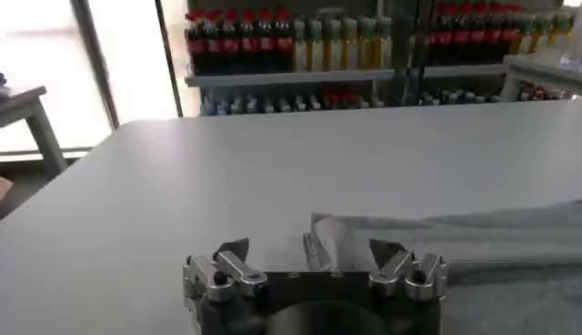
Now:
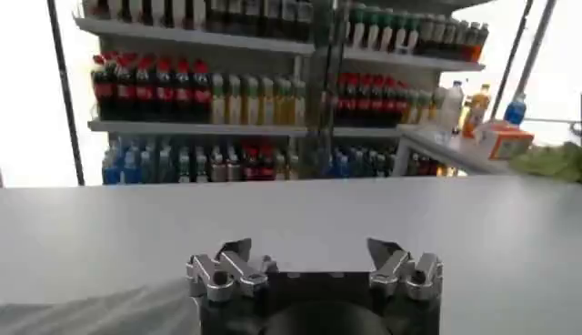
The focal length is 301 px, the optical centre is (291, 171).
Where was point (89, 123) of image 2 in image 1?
[186, 79]
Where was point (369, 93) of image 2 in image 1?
[469, 22]
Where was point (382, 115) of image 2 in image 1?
[485, 47]
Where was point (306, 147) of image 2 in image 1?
[392, 92]
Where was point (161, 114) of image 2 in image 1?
[247, 65]
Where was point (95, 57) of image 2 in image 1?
[186, 15]
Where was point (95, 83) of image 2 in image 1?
[188, 40]
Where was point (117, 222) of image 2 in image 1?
[232, 141]
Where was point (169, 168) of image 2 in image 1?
hidden
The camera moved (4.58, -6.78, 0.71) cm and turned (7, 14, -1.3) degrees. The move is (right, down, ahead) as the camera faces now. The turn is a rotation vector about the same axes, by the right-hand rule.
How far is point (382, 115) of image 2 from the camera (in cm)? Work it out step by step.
In image 1: (485, 47)
Lens distortion: small
Corrected for the turn = (485, 47) rotated by (-7, -14, 1.3) degrees = (390, 102)
Shift in y = 102 - 115 = -13 px
Pixels from centre = 102 - 171 = -69 px
Depth = (focal length · move down - pixels from centre · move ahead) / shift = (301 · (-6.78) - (-69) · 0.71) / (-13) = (-2040.78 - (-48.99)) / (-13) = -1991.79 / (-13) = 153.2 cm
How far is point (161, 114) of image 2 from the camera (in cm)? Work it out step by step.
In image 1: (247, 65)
Lens distortion: small
Corrected for the turn = (247, 65) rotated by (-7, -14, 1.3) degrees = (173, 98)
Shift in y = 98 - 114 = -16 px
Pixels from centre = 98 - 171 = -73 px
Depth = (focal length · move down - pixels from centre · move ahead) / shift = (301 · (-6.78) - (-73) · 0.71) / (-16) = (-2040.78 - (-51.83)) / (-16) = -1988.95 / (-16) = 124.3 cm
